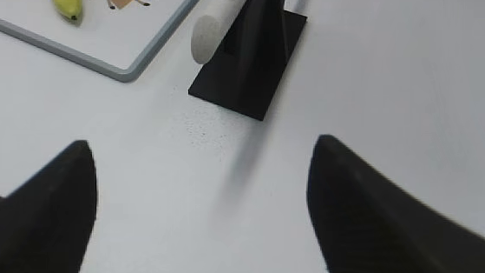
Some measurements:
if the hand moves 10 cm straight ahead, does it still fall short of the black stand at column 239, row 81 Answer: Yes
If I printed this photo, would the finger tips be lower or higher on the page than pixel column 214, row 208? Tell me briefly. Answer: In the photo, the finger tips appear higher than pixel column 214, row 208.
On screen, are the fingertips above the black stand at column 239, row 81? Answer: No.
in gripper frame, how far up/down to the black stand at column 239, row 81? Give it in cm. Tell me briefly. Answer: Go 8.7 cm down.
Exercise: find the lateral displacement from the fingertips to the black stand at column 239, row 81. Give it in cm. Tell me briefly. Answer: 3.6 cm to the right, more or less.
